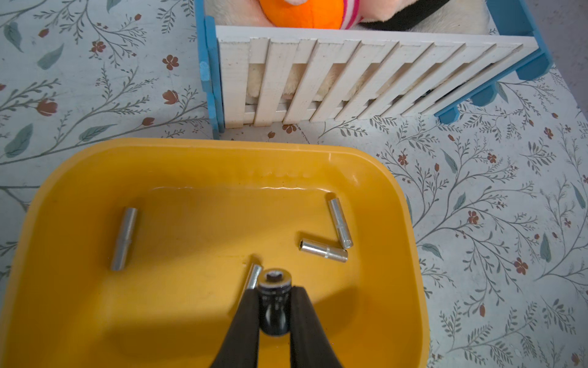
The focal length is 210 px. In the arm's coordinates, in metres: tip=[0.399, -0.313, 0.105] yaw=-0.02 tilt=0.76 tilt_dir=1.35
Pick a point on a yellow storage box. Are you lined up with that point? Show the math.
Yellow storage box: at (223, 149)
Spot straight below the gripper: (261, 272)
Gap right in the image ≈ -0.033 m
Gap up in the image ≈ 0.080 m
Image right, in the arm's axes = (cos(yaw), sin(yaw)) = (cos(-0.02), sin(-0.02)) = (1.000, -0.020)
Image up, in the arm's axes = (-sin(yaw), cos(yaw)) = (0.020, 1.000)
Move = gap right × image right + gap up × image up = -0.033 × (1.000, -0.020) + 0.080 × (0.020, 1.000) = (-0.031, 0.081) m
Target = tip + move = (0.399, -0.313) + (-0.031, 0.081) = (0.368, -0.232) m
Length of the move = √((-0.031)² + 0.081²) = 0.087 m
Lined up (within 0.02 m)? 0.087 ≥ 0.02, so no
